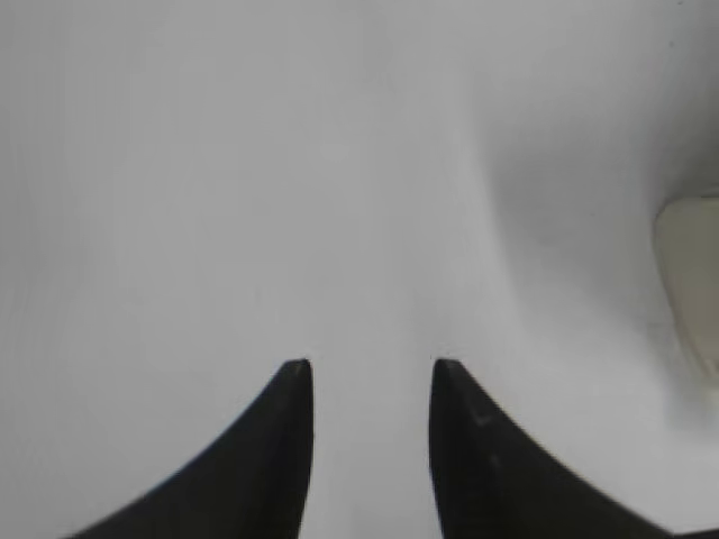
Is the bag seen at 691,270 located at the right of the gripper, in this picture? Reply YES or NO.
YES.

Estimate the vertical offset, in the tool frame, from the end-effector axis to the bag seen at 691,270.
You'd move 5.8 cm down.

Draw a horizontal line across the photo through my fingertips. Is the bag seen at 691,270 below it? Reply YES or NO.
NO.

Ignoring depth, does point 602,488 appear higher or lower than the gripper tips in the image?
In the image, point 602,488 appears lower than the gripper tips.

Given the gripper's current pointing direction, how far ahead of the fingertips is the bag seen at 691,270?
21.8 cm more.

